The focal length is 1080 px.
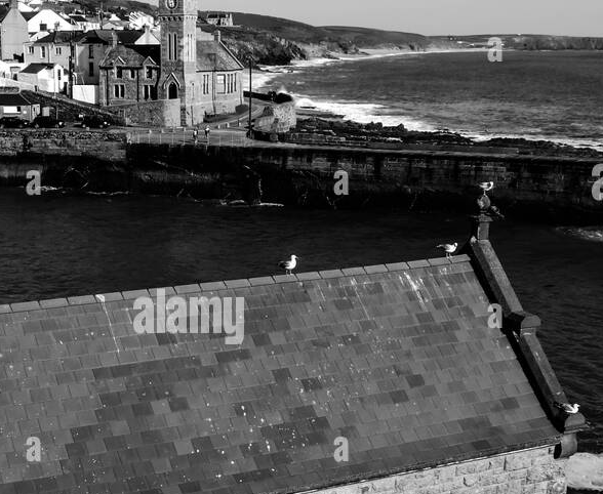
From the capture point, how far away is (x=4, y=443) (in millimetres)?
14321

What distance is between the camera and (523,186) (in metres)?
77.6

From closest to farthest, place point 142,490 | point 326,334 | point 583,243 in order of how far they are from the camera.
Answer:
point 142,490 < point 326,334 < point 583,243

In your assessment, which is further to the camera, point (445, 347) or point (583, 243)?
point (583, 243)

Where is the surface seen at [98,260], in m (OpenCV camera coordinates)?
(-11.51, 0.74, 61.17)

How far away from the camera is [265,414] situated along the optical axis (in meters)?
16.0

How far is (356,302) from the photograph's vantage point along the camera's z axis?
1774 cm

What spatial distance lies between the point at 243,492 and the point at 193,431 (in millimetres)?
1149

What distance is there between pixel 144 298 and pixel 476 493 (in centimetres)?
606

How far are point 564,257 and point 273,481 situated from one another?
169 feet

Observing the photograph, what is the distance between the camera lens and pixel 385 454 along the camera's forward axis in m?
16.4

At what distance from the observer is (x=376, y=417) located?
16.7 meters

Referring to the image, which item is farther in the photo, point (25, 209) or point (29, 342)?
point (25, 209)

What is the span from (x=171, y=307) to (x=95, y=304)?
1.17m

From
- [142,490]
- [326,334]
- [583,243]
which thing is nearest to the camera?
[142,490]

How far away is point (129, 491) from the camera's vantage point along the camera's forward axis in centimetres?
1449

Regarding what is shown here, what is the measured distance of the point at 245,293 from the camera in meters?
17.1

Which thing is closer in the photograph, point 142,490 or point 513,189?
point 142,490

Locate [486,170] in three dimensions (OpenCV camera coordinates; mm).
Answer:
(12901, -5242, 78983)

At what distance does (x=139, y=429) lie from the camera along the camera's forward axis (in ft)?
49.8

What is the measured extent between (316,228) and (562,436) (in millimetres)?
55450

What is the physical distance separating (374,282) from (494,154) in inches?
2575

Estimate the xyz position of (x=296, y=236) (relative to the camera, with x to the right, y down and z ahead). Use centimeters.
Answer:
(-32, -66, 6995)
